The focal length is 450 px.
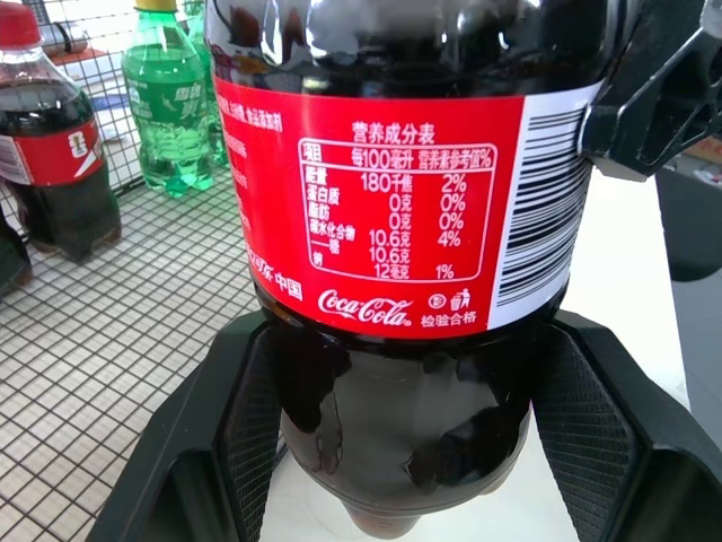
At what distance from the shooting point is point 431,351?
6.6cm

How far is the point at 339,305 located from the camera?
6.4 cm

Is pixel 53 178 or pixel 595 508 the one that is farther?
pixel 53 178

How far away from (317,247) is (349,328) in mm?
13

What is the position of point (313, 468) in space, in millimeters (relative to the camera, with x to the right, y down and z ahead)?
(-10, 41, 94)

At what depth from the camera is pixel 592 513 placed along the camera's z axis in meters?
0.067

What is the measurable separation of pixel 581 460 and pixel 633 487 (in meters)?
0.010

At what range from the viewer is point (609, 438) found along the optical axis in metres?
0.063

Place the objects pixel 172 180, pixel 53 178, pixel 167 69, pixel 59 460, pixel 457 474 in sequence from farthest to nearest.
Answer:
pixel 172 180, pixel 167 69, pixel 53 178, pixel 59 460, pixel 457 474

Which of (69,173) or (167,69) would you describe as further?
(167,69)

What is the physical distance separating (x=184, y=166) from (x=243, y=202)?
1.106 feet

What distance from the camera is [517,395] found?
0.082 meters

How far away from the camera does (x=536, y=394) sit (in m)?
0.088

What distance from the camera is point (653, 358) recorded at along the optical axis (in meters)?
0.302

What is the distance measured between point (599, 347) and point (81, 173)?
301 mm

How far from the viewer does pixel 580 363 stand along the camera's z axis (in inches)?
2.80

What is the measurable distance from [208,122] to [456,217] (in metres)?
0.358

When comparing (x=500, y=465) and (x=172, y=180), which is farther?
(x=172, y=180)

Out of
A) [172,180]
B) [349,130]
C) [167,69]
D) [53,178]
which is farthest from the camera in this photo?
[172,180]

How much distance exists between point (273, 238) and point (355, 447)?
0.141ft

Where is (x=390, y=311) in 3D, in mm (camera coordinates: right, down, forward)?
(4, 5, 62)

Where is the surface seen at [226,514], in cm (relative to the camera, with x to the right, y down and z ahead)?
(-1.9, 3.5, 6.5)

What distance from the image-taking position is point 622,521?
0.203ft
